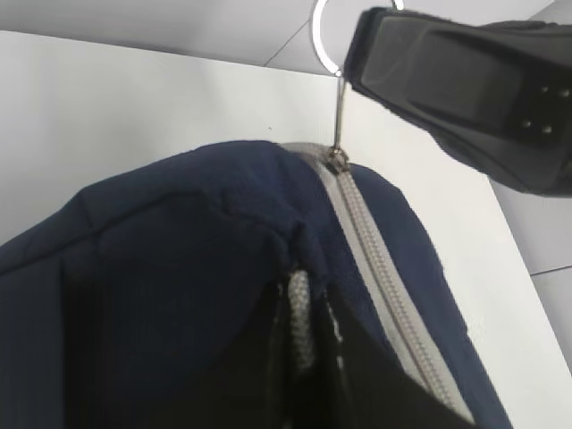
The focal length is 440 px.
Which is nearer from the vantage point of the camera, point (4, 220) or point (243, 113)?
point (4, 220)

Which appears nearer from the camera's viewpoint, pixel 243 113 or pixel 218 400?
pixel 218 400

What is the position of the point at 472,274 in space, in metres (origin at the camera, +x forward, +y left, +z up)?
(0.500, -0.211, -0.085)

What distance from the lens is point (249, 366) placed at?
7.7 centimetres

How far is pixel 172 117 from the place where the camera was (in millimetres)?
334

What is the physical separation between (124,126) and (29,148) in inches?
2.47

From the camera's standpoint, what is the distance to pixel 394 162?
0.48m

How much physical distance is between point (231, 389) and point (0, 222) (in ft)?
0.73

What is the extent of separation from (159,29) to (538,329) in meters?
0.55

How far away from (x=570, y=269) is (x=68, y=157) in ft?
2.02

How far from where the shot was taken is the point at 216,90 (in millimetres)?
373

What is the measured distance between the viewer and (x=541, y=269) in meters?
0.62

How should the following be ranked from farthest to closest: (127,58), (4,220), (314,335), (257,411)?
(127,58) → (4,220) → (314,335) → (257,411)

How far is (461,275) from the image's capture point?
48.5cm

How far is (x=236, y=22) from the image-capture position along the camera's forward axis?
0.40 m

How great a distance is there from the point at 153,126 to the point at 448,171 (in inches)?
14.64

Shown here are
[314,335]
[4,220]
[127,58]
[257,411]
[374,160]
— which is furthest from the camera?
[374,160]

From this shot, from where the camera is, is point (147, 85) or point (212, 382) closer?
point (212, 382)

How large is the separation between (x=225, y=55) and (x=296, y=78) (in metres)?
0.07

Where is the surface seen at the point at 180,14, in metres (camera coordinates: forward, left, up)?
(0.366, 0.087, 0.153)

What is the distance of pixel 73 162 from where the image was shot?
0.28 meters

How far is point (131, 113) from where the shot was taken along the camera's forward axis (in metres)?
0.31

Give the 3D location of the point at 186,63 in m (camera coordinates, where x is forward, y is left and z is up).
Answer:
(0.367, 0.083, 0.114)
